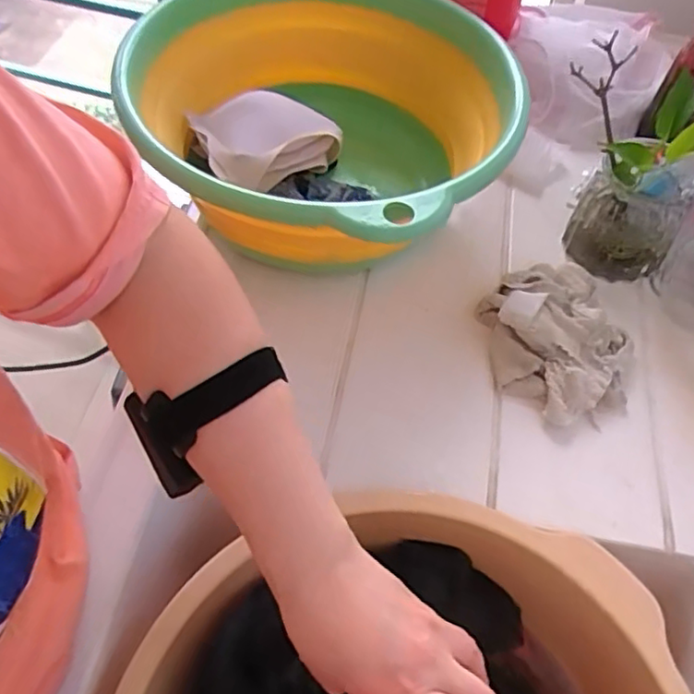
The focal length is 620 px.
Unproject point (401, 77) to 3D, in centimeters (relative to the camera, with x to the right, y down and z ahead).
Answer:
(6.1, -30.0, 68.8)

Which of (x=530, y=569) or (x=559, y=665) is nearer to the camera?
(x=530, y=569)

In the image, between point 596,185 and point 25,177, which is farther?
point 596,185

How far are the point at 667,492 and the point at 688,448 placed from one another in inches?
1.99

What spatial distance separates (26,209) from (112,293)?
0.058 meters

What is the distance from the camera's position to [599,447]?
51.0cm

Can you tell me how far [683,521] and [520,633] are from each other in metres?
0.160

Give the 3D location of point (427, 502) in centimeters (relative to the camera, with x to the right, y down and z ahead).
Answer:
(6.1, 11.7, 46.2)

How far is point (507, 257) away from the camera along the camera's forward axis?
641 millimetres

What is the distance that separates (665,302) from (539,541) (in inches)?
11.56

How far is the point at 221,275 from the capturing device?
0.351 m

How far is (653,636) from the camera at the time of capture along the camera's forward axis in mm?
412

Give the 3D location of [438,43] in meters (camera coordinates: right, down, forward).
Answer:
(0.096, -0.317, 0.649)

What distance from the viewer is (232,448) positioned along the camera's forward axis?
32.9 cm

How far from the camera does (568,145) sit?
2.400 ft

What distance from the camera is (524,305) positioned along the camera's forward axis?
21.18 inches

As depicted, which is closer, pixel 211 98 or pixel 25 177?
pixel 25 177

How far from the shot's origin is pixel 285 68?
72.0cm

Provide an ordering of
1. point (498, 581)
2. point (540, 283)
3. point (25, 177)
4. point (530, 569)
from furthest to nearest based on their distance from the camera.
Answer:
point (540, 283), point (498, 581), point (530, 569), point (25, 177)

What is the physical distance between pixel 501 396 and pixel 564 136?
0.379 metres

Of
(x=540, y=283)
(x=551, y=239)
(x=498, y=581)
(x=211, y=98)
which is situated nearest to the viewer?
(x=498, y=581)

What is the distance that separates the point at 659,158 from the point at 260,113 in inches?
14.32

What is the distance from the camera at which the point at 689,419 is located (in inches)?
21.09
